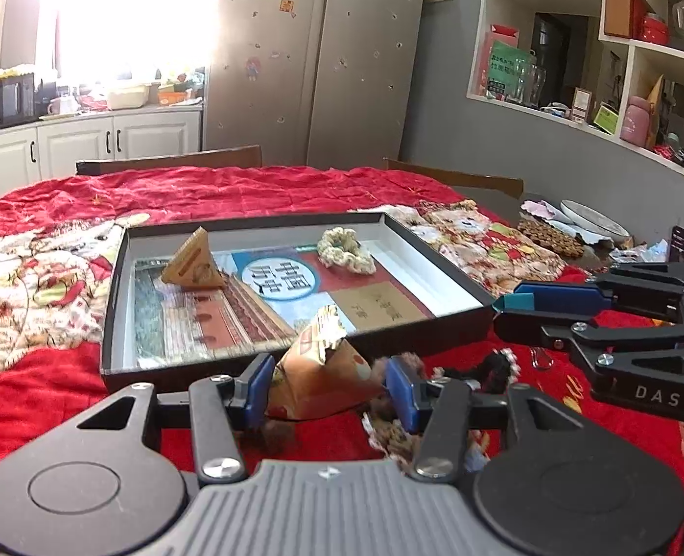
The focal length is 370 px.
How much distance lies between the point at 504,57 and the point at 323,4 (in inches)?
29.81

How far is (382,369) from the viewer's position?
13.8cm

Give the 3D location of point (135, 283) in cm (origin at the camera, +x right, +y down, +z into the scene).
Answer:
(-19.5, 0.6, 30.6)

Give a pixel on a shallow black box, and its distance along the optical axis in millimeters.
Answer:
(187, 370), 198 millimeters

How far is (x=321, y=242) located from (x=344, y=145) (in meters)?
1.292

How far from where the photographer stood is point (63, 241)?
0.365 metres

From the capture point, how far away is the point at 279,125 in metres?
1.419

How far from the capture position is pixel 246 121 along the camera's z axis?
136.0cm

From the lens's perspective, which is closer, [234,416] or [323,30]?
[234,416]

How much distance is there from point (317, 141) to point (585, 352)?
1.533 metres

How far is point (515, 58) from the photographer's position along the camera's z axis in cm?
108.4

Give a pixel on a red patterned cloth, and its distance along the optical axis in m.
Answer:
(40, 389), 0.188 m

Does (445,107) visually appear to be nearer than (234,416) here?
No

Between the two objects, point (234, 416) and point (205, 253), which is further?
point (205, 253)

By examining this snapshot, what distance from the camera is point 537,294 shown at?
0.188 metres

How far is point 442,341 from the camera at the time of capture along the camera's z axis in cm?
29.3

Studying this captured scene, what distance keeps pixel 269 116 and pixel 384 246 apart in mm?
1184

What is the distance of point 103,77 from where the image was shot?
5.136 ft

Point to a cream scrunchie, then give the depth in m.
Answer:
(346,250), 0.405 m

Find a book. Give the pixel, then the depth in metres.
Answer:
(280, 277), 0.360 metres

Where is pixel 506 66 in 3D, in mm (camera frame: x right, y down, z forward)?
(631, -799, 1117)

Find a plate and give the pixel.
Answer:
[594, 218]

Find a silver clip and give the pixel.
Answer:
(542,357)
